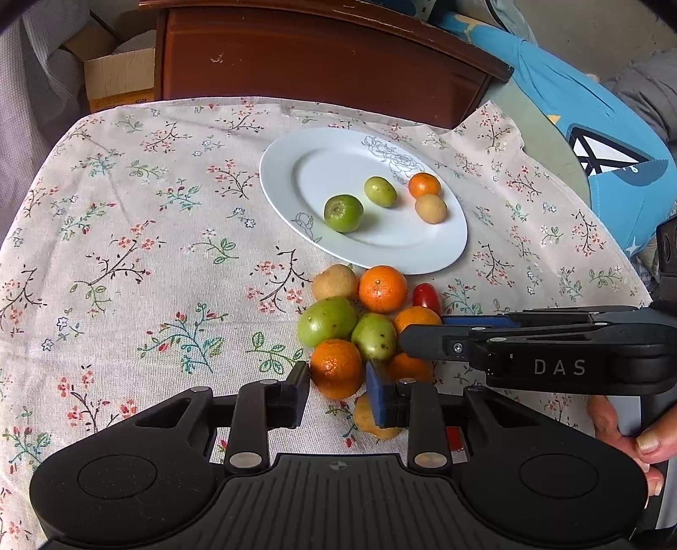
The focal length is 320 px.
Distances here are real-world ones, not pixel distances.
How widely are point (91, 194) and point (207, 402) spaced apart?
0.777 feet

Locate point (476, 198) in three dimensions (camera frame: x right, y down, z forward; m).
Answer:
(0.173, -0.120, 0.361)

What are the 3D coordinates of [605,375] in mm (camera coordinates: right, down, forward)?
(91, 29, 77)

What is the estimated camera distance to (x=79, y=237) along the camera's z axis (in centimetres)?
17.5

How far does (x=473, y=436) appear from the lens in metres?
0.075

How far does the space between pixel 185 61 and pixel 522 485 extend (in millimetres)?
411

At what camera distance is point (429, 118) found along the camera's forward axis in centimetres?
41.0

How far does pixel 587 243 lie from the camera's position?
0.286m

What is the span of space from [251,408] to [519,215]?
42.6cm

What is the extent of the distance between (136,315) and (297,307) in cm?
10.4

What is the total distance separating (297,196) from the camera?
25.2cm

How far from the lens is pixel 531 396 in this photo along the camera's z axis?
0.688 feet

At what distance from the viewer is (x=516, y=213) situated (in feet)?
1.237

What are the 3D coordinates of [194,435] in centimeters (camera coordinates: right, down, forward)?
(-3.8, 3.7, 6.9)

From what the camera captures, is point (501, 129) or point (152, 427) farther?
point (501, 129)

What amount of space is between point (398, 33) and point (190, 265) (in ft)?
1.109

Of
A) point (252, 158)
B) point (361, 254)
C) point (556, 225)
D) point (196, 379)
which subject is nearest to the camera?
point (196, 379)

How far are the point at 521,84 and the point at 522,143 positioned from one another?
0.342 feet

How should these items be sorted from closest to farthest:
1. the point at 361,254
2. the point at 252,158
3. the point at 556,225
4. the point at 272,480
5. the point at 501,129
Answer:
the point at 272,480 → the point at 361,254 → the point at 252,158 → the point at 556,225 → the point at 501,129

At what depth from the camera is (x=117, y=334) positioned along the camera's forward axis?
0.500 ft

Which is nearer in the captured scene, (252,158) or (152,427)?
(152,427)

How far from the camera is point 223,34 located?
9.24 inches
